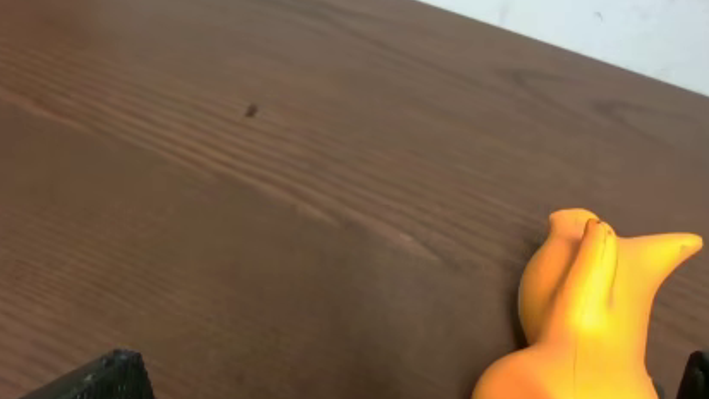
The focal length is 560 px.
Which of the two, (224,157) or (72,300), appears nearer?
(72,300)

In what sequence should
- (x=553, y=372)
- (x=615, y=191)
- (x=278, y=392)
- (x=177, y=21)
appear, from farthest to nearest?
(x=177, y=21) → (x=615, y=191) → (x=278, y=392) → (x=553, y=372)

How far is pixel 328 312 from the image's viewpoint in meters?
0.28

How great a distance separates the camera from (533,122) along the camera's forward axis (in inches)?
17.12

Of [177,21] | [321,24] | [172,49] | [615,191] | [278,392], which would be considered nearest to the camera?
[278,392]

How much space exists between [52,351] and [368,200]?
17.6 centimetres

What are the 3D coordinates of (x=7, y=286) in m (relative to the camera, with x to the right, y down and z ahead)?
(-0.153, 0.038, 0.262)

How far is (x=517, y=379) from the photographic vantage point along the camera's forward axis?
0.659 feet

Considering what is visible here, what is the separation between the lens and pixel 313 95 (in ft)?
1.37

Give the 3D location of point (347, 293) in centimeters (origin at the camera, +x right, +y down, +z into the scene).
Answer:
(-0.3, 4.7, 28.5)

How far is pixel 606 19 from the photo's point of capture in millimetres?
517

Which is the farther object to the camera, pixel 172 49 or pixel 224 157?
pixel 172 49

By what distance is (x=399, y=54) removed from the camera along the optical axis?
0.48 meters

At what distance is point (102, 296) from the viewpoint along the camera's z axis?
0.26 m

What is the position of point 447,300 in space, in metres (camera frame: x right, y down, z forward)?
(0.049, 0.052, 0.290)

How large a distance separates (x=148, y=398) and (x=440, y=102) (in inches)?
14.37

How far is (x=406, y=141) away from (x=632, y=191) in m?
0.17

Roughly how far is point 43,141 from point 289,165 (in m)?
0.14

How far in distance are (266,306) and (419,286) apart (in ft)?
0.26

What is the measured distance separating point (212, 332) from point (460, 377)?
0.378ft

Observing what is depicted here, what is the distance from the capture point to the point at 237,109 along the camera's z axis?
38.9cm

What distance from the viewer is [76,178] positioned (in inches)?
12.52

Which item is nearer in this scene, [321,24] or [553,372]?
[553,372]
